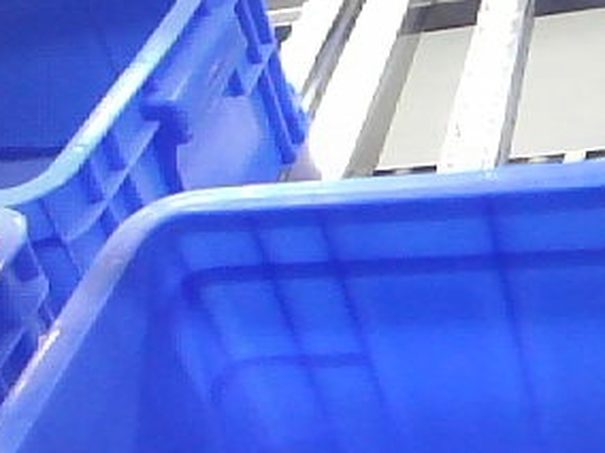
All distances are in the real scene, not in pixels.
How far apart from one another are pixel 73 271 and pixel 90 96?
346 mm

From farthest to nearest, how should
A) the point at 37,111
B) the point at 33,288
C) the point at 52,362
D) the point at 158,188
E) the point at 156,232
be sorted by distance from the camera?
1. the point at 37,111
2. the point at 158,188
3. the point at 33,288
4. the point at 156,232
5. the point at 52,362

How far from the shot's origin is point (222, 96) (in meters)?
0.63

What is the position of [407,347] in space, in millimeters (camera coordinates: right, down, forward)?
(43, 50, 424)

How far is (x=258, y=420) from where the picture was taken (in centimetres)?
47.1

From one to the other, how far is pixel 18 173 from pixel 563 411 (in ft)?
1.71

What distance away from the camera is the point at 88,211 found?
0.48m

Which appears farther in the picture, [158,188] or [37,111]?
[37,111]

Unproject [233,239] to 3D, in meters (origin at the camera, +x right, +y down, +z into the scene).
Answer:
(-0.027, 0.005, 0.412)

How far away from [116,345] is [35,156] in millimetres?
482

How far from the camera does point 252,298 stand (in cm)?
42.9

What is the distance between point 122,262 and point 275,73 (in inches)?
13.09

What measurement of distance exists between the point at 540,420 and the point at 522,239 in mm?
98

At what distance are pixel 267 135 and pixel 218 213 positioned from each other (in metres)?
0.29

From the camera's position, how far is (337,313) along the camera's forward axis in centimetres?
42.2

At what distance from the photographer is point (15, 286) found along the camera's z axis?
42.7 cm

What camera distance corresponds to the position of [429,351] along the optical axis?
42.3 cm

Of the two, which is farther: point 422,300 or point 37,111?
point 37,111

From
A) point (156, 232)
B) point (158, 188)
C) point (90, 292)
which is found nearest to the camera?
point (90, 292)

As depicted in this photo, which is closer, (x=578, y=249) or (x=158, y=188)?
(x=578, y=249)

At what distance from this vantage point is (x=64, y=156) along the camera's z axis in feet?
1.58

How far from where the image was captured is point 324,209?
391mm

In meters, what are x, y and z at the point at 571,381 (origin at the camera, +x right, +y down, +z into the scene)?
(0.108, 0.062, 0.413)
